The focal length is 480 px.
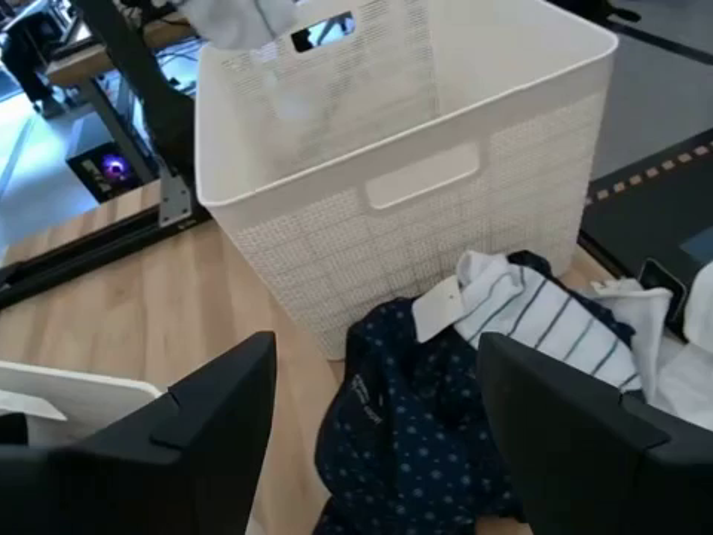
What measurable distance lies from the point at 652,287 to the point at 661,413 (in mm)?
386

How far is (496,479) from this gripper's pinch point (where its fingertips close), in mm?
266

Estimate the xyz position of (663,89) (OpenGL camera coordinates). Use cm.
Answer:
(127.6, 74.0, -204.5)

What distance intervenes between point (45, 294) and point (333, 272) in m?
0.545

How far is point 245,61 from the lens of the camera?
590 mm

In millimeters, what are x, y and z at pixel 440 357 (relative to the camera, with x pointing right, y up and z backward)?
(66, -71, -385)

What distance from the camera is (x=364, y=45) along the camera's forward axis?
0.629m

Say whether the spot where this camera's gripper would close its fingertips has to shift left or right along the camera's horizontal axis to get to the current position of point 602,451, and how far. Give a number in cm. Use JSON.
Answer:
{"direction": "right", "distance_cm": 2.7}

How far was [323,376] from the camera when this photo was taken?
0.465 m

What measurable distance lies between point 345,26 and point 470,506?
55.4cm

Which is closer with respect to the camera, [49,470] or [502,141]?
[49,470]

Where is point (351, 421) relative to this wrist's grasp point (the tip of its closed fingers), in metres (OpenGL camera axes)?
(-0.010, -0.100, -0.264)

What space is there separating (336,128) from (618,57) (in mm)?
2219

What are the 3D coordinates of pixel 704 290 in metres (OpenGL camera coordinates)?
(0.250, -0.017, -0.352)

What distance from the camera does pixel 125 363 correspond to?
1.806ft

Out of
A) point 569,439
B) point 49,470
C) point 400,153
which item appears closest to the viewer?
point 49,470

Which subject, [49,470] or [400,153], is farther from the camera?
[400,153]

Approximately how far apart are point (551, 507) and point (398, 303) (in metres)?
0.335

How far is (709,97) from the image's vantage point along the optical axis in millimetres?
1929

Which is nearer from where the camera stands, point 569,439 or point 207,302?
point 569,439

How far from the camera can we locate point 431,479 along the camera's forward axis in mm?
317

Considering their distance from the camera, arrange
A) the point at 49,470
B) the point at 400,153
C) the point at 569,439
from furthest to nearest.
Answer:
the point at 400,153 → the point at 569,439 → the point at 49,470

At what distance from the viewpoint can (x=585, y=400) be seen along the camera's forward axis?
0.235 ft

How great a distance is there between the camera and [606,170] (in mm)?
1817

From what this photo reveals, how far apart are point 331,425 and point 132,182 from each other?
2.133 m

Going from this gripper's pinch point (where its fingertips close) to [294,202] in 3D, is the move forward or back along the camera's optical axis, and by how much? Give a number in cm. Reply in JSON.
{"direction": "forward", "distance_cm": 22.5}

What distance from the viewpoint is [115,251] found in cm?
70.6
